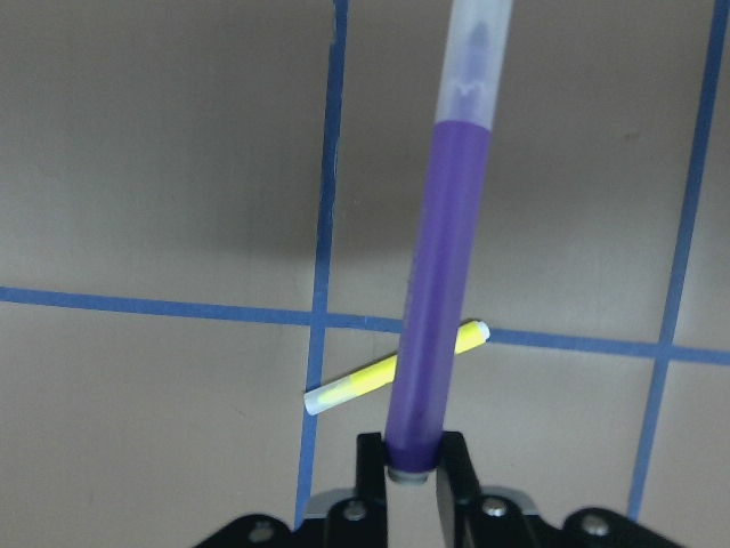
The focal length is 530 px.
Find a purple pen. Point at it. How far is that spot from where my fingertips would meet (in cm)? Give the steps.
Where the fingertips would meet: pixel (409, 466), depth ≈ 16.0 cm
Purple pen: pixel (480, 22), depth ≈ 14.0 cm
Ahead = object depth − fingertip depth = 14.0 − 16.0 = -2.0 cm
Right of the fingertips ≈ 1.7 cm
Down from the fingertips ≈ -12.5 cm
Distance = √(ahead² + right² + down²) = √((-2.0)² + 1.7² + (-12.5)²) = 12.8 cm
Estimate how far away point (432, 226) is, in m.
0.14
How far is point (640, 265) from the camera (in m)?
0.35
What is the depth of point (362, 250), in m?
0.35
